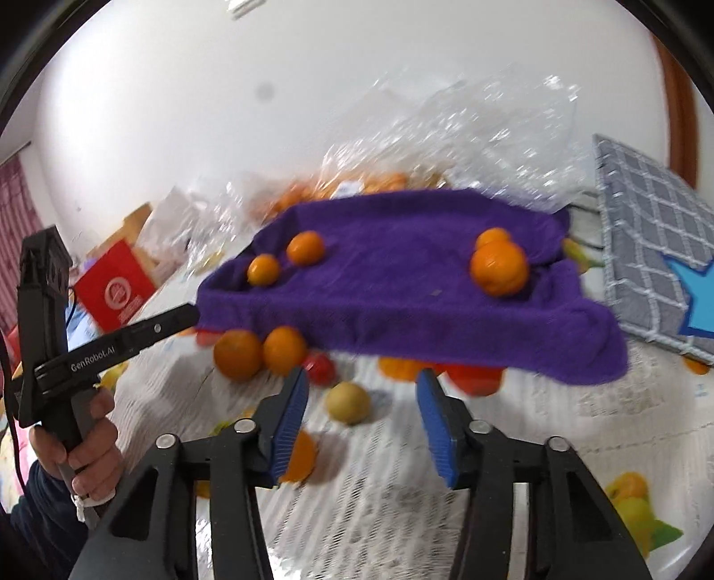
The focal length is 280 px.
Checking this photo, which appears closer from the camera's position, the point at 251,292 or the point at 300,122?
the point at 251,292

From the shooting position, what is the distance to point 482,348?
0.499 feet

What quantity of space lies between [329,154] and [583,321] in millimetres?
456

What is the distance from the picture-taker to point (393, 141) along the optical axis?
38.7 centimetres

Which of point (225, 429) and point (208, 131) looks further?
point (208, 131)

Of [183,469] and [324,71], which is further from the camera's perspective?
[324,71]

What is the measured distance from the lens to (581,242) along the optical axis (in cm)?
22.3

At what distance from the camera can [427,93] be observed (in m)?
0.352

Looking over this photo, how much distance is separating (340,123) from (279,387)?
1.387 feet

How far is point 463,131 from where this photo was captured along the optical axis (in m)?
0.302

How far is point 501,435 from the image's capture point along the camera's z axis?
7.2 centimetres

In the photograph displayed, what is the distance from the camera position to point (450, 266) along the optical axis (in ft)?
0.757

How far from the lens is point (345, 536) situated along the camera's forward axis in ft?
0.326

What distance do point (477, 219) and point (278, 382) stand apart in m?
0.262

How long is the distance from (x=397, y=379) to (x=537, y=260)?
147 mm

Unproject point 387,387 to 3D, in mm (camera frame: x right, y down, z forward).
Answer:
(16, 52, 168)

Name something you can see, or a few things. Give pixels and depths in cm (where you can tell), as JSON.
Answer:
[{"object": "blue star", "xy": [700, 296]}, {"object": "red box", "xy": [114, 290]}, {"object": "large orange", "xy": [499, 268], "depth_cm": 17.2}, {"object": "yellow fruit", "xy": [347, 403], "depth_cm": 14.5}]

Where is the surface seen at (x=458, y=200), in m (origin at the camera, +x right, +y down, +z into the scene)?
(0.111, -0.121, 0.291)
